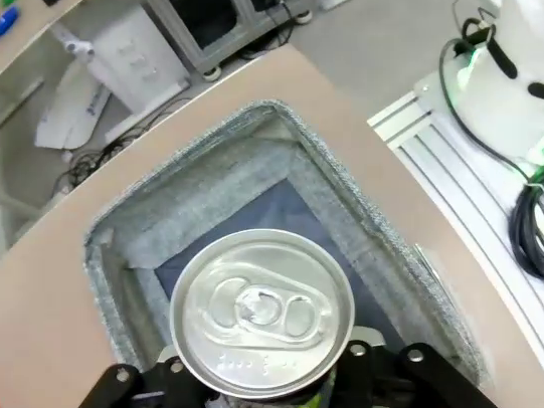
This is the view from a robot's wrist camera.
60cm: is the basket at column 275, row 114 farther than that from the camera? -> No
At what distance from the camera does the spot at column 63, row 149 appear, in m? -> 1.639
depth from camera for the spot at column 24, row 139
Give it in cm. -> 177.4
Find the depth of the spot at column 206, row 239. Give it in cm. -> 34.5
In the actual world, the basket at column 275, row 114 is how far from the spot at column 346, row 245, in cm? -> 12.9
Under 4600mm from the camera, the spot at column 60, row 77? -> Yes
